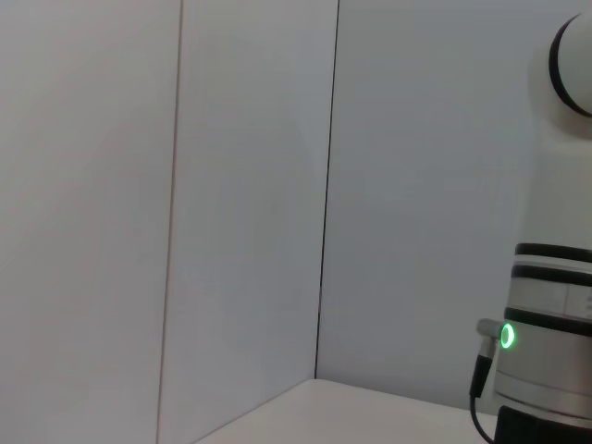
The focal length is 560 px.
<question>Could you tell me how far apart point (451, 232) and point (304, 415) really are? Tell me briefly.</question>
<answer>12.6 inches</answer>
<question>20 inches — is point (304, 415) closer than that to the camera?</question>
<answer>No.</answer>
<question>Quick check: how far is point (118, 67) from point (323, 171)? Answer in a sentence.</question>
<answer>I'd say 16.5 inches.</answer>
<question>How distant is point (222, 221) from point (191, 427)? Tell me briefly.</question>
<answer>~8.6 inches</answer>
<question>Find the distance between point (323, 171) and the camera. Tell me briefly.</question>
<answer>Close to 32.8 inches.</answer>
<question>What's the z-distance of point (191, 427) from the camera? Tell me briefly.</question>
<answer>Roughly 23.4 inches.</answer>
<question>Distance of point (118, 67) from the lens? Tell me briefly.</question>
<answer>Around 18.2 inches.</answer>
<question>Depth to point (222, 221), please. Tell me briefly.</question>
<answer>Depth: 24.1 inches.</answer>
